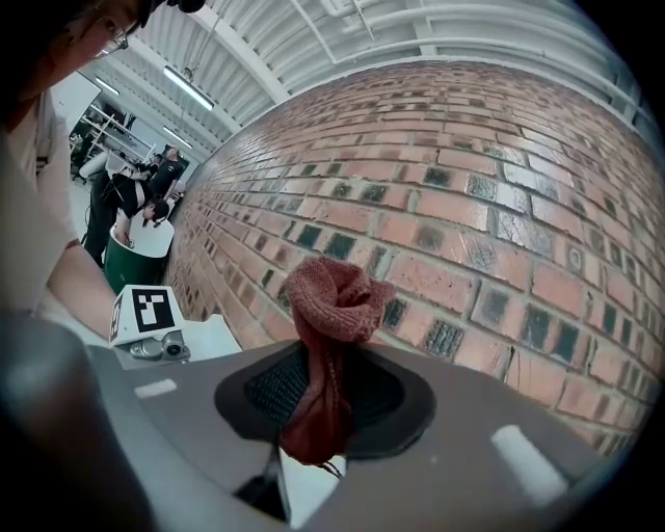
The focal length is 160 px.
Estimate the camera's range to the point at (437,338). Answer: About 0.163m.
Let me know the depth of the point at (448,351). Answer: About 0.152m.
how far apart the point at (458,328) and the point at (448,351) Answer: About 0.031m.
